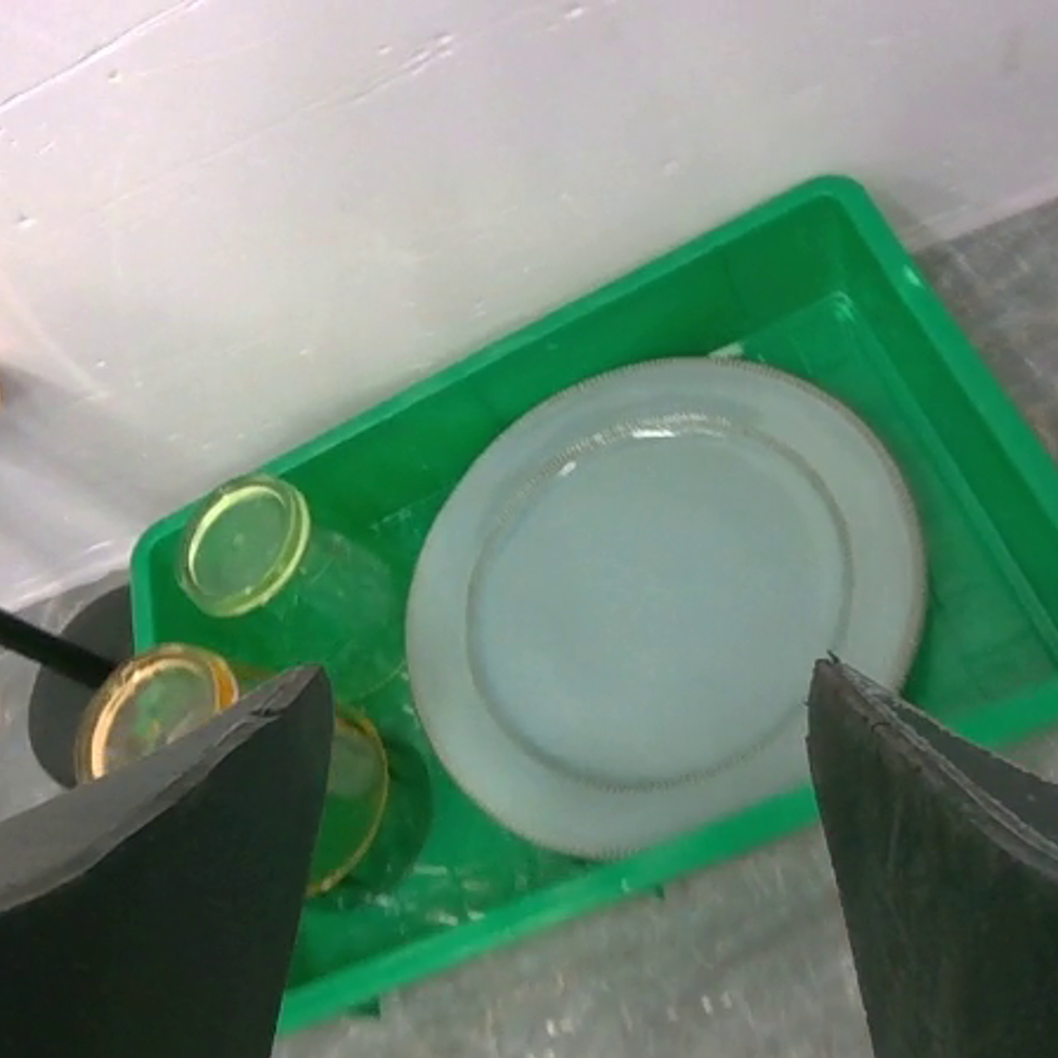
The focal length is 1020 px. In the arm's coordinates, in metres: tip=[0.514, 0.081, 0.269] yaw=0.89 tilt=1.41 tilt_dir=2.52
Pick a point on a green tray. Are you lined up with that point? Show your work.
Green tray: pixel (792, 289)
Where the gripper would land, going straight down: (837, 949)
Gap right in the picture ≈ 0.021 m (as if seen from straight overhead; perspective puts the point's pixel left of the landing spot)
Gap up in the picture ≈ 0.278 m
Picture right, in the arm's axes = (cos(yaw), sin(yaw)) = (cos(0.89), sin(0.89)) = (0.629, 0.777)
Picture up, in the arm's axes = (-sin(yaw), cos(yaw)) = (-0.777, 0.629)
Move = gap right × picture right + gap up × picture up = 0.021 × (0.629, 0.777) + 0.278 × (-0.777, 0.629) = (-0.203, 0.191) m
Target = tip + move = (0.514, 0.081) + (-0.203, 0.191) = (0.311, 0.272) m
Distance to move = √((-0.203)² + 0.191²) = 0.279 m
Lined up (within 0.02 m)? 0.279 ≥ 0.02, so no
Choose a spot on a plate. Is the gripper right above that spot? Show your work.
Plate: pixel (674, 544)
Where the gripper would land, going straight down: (837, 949)
Gap right in the picture ≈ -0.044 m
Gap up in the picture ≈ 0.162 m
Picture right, in the arm's axes = (cos(yaw), sin(yaw)) = (cos(0.89), sin(0.89)) = (0.629, 0.777)
Picture up, in the arm's axes = (-sin(yaw), cos(yaw)) = (-0.777, 0.629)
Move = gap right × picture right + gap up × picture up = -0.044 × (0.629, 0.777) + 0.162 × (-0.777, 0.629) = (-0.154, 0.068) m
Target = tip + move = (0.514, 0.081) + (-0.154, 0.068) = (0.360, 0.149) m
Distance to move = √((-0.154)² + 0.068²) = 0.168 m
Lined up (within 0.02 m)? 0.168 ≥ 0.02, so no
